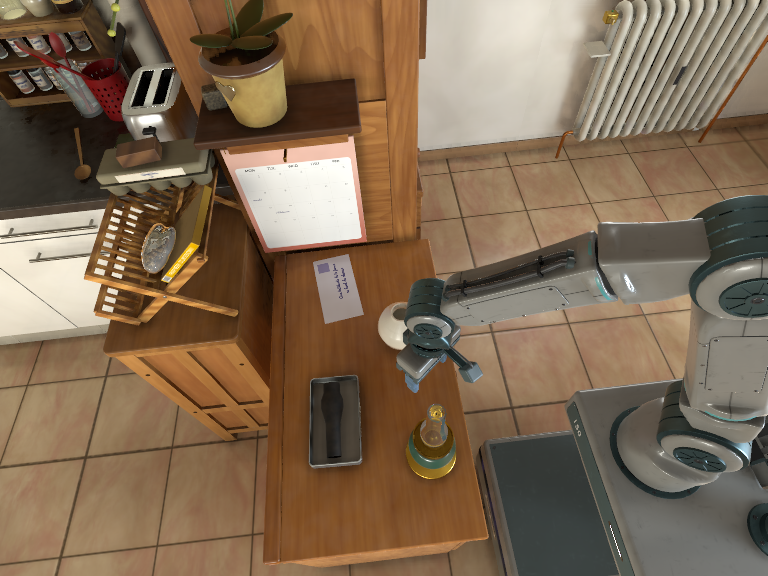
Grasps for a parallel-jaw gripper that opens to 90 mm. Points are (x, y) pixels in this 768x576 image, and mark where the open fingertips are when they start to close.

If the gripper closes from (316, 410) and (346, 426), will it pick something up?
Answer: Yes

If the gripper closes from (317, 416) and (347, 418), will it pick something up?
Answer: Yes

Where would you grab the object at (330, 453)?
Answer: [[320, 420], [346, 419]]

